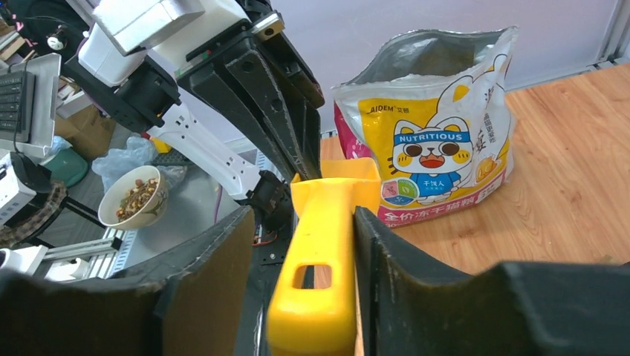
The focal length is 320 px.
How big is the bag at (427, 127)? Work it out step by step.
Actual size ≈ 29.8 cm
Opposite edges: (424, 30), (431, 217)
Size in the image = √((431 - 424)² + (217 - 30)²) = 187 px
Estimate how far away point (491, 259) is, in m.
0.515
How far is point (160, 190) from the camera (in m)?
0.796
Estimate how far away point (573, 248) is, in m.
0.484
